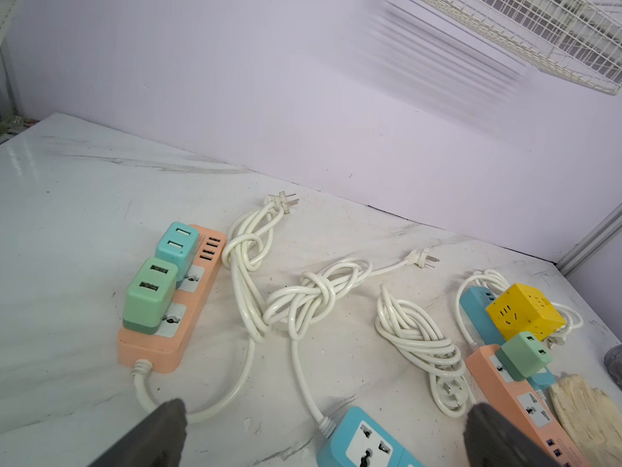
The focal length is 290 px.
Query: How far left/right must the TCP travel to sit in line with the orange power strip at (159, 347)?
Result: 141 millimeters left.
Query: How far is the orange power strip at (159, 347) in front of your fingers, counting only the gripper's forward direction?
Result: Around 121 millimeters.
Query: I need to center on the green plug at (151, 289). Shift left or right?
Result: Left.
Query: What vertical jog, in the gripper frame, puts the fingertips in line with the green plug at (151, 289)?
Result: 35 millimeters down.
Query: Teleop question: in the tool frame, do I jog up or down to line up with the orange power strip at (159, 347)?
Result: Down.
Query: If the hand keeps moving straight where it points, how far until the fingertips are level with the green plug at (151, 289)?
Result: Around 126 millimeters.
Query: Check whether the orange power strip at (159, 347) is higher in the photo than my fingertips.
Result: Yes.
